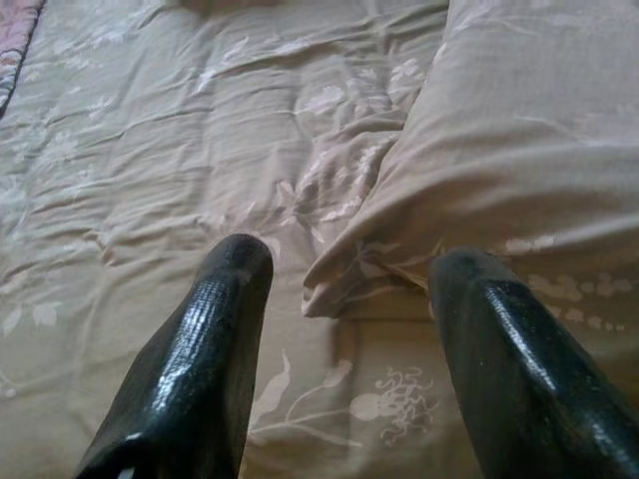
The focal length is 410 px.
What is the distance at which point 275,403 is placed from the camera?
35.0 cm

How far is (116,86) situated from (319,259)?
57.3 cm

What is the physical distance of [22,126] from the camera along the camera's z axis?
2.237 feet

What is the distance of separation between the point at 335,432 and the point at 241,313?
0.307 m

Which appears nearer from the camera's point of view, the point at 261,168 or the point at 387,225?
the point at 387,225

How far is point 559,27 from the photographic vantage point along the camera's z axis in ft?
1.337

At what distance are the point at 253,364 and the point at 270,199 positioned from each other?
16.01 inches

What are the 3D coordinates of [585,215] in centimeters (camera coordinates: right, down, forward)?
(18.6, -1.9, 28.2)

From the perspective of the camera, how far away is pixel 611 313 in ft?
0.946

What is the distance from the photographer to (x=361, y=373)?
0.356 m

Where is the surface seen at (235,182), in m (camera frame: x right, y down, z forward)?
(-0.112, -0.076, 0.515)

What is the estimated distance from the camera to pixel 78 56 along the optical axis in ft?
2.557

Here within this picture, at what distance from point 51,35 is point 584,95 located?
3.254 feet

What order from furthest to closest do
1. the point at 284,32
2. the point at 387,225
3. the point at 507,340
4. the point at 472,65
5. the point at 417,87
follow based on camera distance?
1. the point at 284,32
2. the point at 417,87
3. the point at 472,65
4. the point at 387,225
5. the point at 507,340

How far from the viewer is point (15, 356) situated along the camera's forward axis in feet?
1.406

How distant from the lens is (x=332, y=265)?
0.362 m

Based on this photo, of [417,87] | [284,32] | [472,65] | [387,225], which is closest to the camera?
[387,225]

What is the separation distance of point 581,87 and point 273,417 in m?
0.395

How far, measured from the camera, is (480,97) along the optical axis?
1.231 ft

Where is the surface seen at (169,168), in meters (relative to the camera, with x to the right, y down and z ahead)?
(-0.213, -0.102, 0.558)

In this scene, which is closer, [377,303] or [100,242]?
[377,303]

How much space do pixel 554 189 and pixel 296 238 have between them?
0.253m

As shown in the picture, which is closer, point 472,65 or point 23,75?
point 472,65
